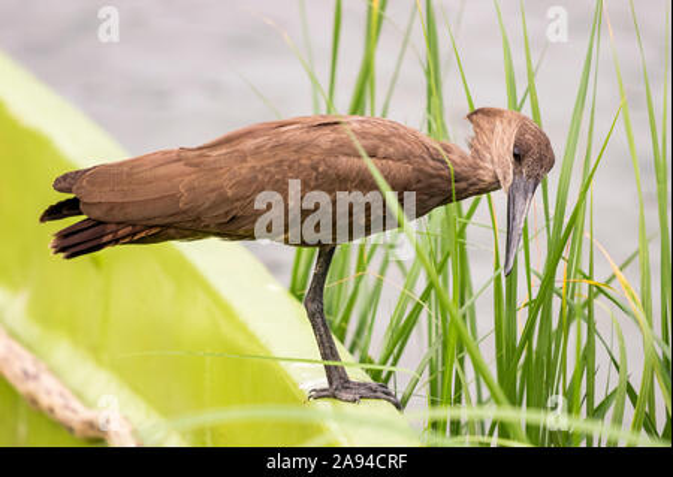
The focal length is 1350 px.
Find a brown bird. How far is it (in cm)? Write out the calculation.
Position in the image: (323, 171)
Endpoints: (41, 220), (548, 171)
Size in pixels = sqrt((548 - 41)**2 + (220 - 171)**2) = 509 px
Physical size ~ 48.0 cm
Distance = focal length * physical size / size in pixels = 1350 * 48.0 / 509 = 127.3 cm
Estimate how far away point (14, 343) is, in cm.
150.9
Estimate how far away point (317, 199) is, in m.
1.276
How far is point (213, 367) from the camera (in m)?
1.392
